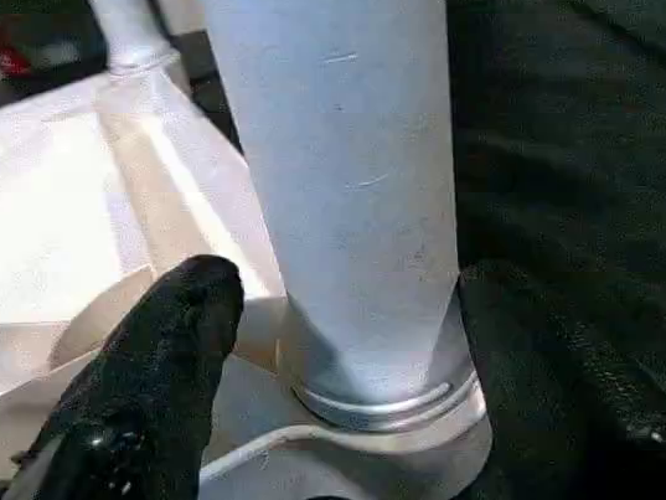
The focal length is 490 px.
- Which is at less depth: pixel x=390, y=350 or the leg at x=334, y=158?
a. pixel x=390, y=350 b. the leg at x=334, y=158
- b
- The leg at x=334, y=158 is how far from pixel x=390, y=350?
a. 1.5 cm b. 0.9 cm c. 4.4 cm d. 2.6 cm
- c
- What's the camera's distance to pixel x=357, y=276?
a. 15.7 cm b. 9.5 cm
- b
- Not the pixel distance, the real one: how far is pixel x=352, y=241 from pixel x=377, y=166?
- 1.5 cm.
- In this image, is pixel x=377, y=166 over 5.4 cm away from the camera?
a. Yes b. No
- a
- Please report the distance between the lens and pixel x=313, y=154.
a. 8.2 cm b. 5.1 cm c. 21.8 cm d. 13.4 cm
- a
